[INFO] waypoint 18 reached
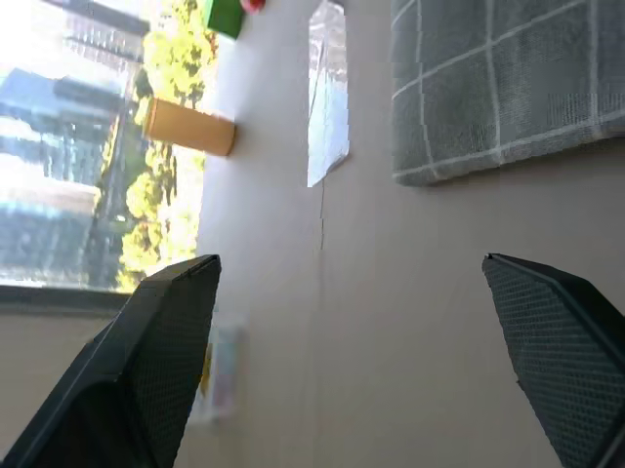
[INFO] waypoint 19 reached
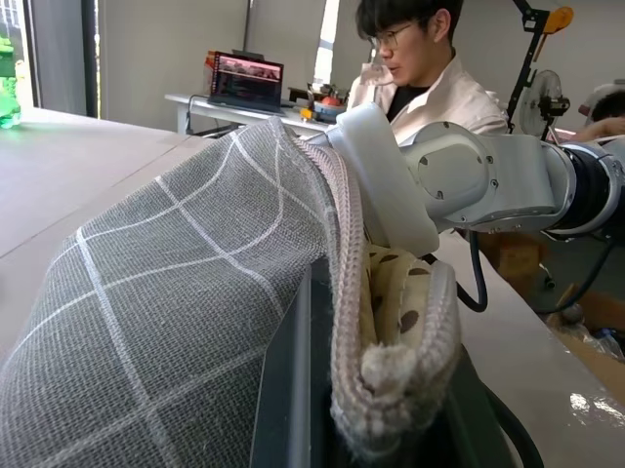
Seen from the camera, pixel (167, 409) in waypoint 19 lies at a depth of 3 in.
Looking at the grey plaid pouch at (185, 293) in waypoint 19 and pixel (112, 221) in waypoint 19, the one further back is pixel (112, 221) in waypoint 19.
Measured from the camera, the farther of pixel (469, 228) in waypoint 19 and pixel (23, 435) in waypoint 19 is pixel (469, 228) in waypoint 19.
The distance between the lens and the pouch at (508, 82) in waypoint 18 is 6 in.
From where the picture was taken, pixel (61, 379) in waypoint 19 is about 3 in away.
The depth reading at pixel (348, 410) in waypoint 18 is 8 in.
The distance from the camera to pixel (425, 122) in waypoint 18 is 7 in.
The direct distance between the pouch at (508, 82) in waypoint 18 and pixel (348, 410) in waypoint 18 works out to 7 in.
